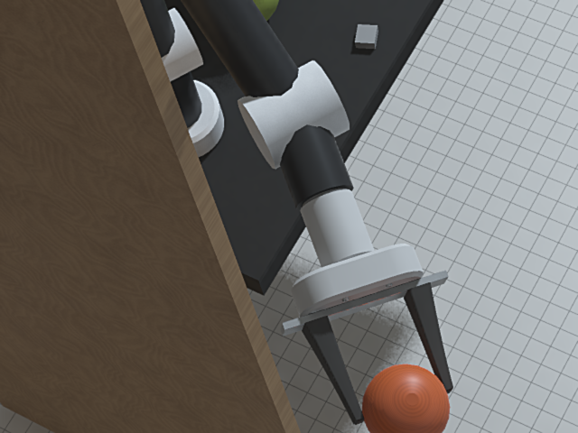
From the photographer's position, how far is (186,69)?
5.426ft

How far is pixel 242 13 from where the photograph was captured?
1324 millimetres

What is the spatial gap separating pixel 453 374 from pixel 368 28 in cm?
80.9

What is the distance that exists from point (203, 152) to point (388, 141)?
94.6 centimetres

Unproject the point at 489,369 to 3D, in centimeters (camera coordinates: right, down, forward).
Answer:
(27.7, 21.2, 247.5)

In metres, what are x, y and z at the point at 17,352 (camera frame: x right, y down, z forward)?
(-0.338, 0.169, 2.227)

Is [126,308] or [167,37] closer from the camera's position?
[167,37]

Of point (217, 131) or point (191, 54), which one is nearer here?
point (191, 54)

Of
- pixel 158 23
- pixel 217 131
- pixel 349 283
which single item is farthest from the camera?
pixel 217 131

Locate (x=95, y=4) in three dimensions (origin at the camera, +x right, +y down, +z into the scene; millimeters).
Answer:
(-134, -146, 1235)

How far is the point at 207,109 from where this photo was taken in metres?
1.75

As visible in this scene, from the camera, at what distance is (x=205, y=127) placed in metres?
1.74

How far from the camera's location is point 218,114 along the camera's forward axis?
1748 mm

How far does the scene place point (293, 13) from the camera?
1.83 meters

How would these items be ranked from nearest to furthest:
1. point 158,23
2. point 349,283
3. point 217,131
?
point 349,283 < point 158,23 < point 217,131

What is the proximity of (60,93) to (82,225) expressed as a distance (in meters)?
0.28

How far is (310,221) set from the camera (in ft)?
4.33

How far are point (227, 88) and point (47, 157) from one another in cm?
29.6

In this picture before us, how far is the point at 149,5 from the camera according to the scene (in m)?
1.57

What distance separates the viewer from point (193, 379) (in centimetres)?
191.1

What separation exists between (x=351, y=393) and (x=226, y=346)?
1.571 feet

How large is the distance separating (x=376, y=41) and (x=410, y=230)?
32.59 inches

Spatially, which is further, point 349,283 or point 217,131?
point 217,131
